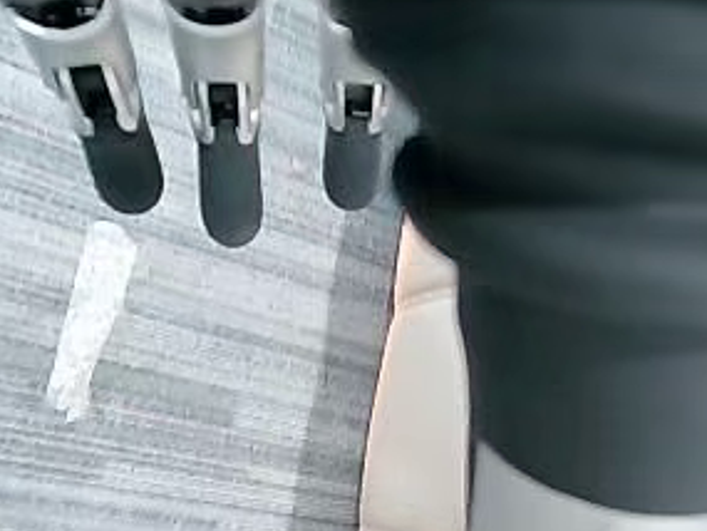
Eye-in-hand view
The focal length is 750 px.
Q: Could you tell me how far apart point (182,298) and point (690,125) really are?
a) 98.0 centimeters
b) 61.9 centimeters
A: b
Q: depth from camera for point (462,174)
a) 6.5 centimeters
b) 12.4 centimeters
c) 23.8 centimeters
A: a
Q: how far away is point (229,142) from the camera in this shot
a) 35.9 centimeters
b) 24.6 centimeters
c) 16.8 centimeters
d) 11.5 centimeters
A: c
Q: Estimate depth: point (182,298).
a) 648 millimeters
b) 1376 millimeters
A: a
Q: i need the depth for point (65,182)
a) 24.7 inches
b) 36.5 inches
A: a
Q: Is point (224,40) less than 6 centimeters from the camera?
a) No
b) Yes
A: a
